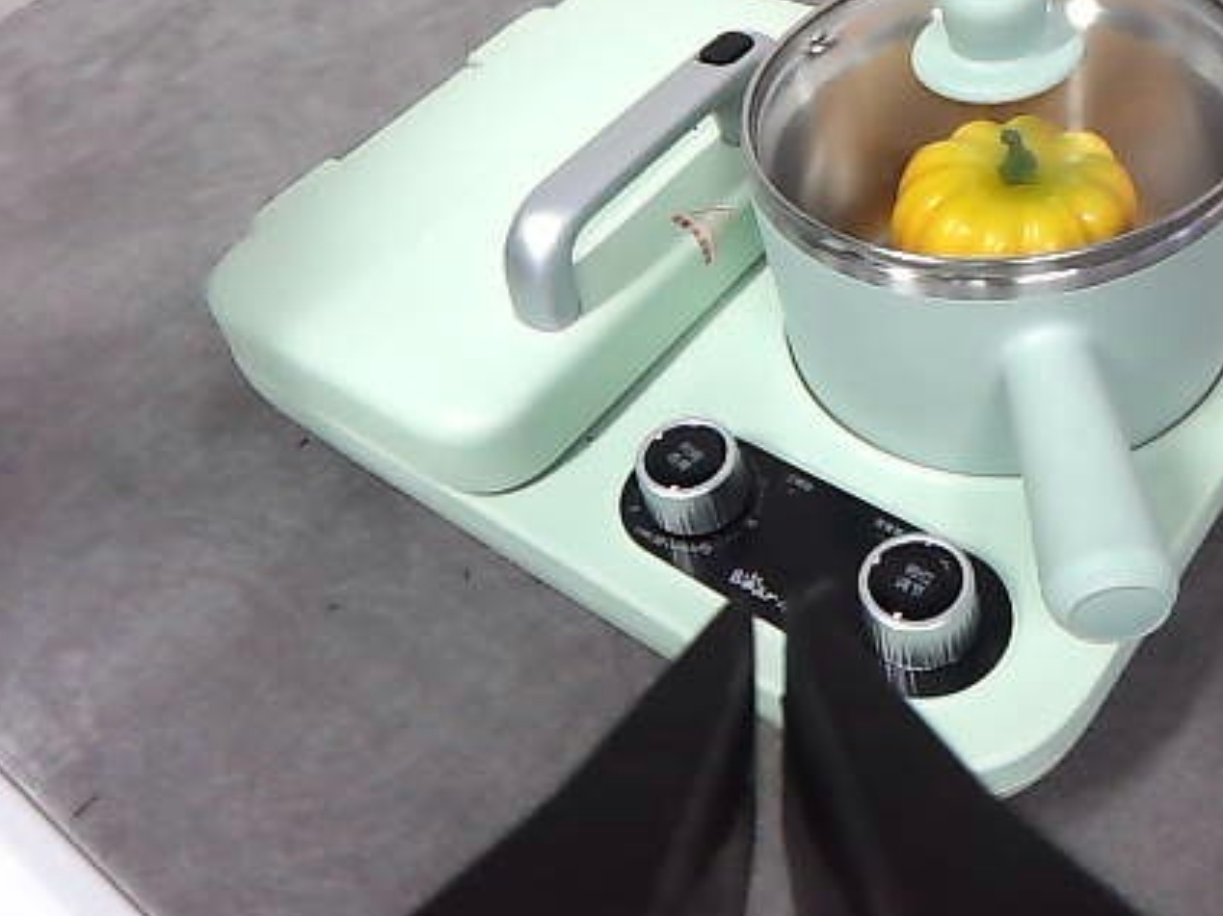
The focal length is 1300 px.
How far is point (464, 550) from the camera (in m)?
0.49
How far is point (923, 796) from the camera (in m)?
0.09
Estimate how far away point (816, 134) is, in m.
0.43
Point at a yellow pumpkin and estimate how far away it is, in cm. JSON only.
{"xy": [1001, 189], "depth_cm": 41.9}
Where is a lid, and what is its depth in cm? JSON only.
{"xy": [1117, 88], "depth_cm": 42.2}
